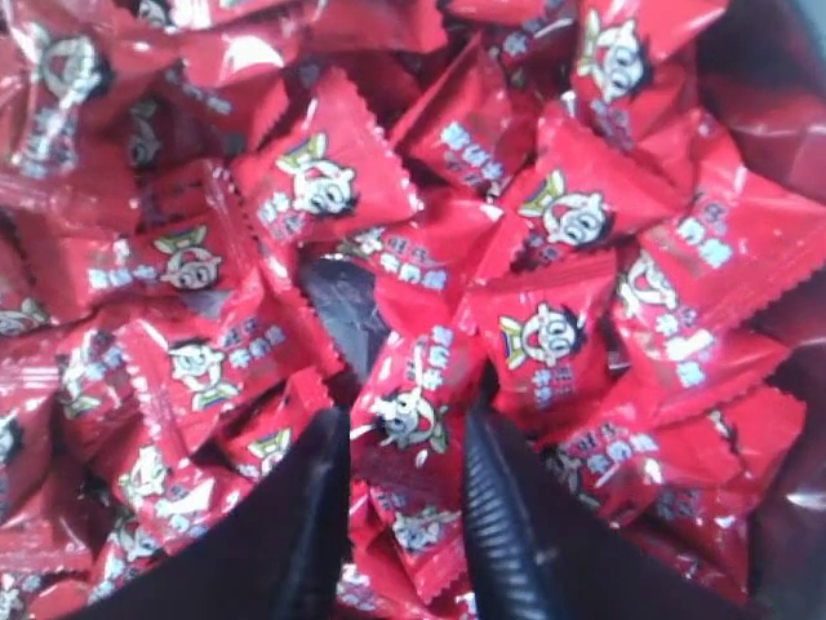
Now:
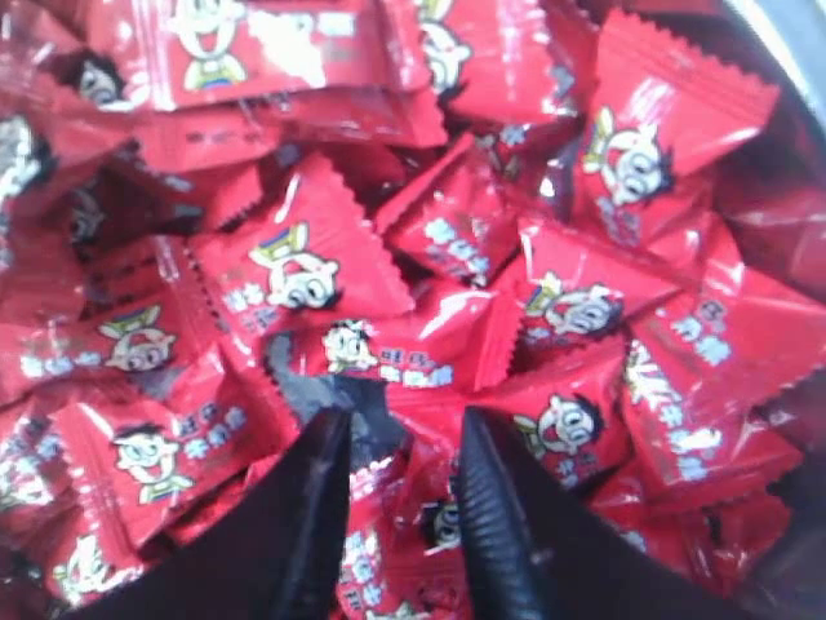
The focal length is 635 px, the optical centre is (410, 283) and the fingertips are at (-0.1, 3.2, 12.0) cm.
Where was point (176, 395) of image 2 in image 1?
[222, 315]
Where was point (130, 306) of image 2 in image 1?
[181, 224]
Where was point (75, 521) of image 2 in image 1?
[137, 429]
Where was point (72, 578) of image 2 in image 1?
[135, 483]
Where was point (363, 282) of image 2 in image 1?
[377, 188]
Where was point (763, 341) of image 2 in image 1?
[763, 242]
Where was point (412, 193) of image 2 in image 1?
[426, 99]
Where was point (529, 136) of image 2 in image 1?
[529, 45]
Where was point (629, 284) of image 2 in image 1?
[619, 192]
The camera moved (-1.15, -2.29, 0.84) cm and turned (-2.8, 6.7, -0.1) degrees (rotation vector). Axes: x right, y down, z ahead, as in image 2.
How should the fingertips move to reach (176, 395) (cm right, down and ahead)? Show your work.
Match in image 1: (222, 315)
Lens distortion: small
With the camera's turn undone = (222, 315) rotated by (2.8, -6.7, 0.1) degrees = (138, 284)
Shift in y = 284 - 395 = -111 px
Pixels from centre = 284 - 283 = 1 px
Depth = (focal length · move down - pixels from centre · move ahead) / shift = (635 · (-2.29) - 1 · 0.84) / (-111) = (-1454.15 - 0.84) / (-111) = -1454.99 / (-111) = 13.1 cm
Right of the camera = (x - centre x) · depth / focal length = (176 - 410) · 13.1 / 635 = -4.8 cm
Down from the camera = (y - centre y) · depth / focal length = (395 - 283) · 13.1 / 635 = 2.3 cm
Offset = (right, down, depth) - fingertips = (-4.8, 2.3, 13.1) - (-0.1, 3.2, 12.0) = (-4.7, -0.9, 1.1) cm
Between the fingers? maybe
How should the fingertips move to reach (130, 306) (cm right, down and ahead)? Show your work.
Match in image 1: (181, 224)
Lens distortion: small
With the camera's turn undone = (181, 224) rotated by (2.8, -6.7, 0.1) degrees = (91, 188)
Shift in y = 188 - 306 = -118 px
Pixels from centre = 188 - 283 = -95 px
Depth = (focal length · move down - pixels from centre · move ahead) / shift = (635 · (-2.29) - (-95) · 0.84) / (-118) = (-1454.15 - (-79.8)) / (-118) = -1374.35 / (-118) = 11.6 cm
Right of the camera = (x - centre x) · depth / focal length = (130 - 410) · 11.6 / 635 = -5.1 cm
Down from the camera = (y - centre y) · depth / focal length = (306 - 283) · 11.6 / 635 = 0.4 cm
Offset = (right, down, depth) - fingertips = (-5.1, 0.4, 11.6) - (-0.1, 3.2, 12.0) = (-5.0, -2.8, -0.4) cm
Between the fingers? no
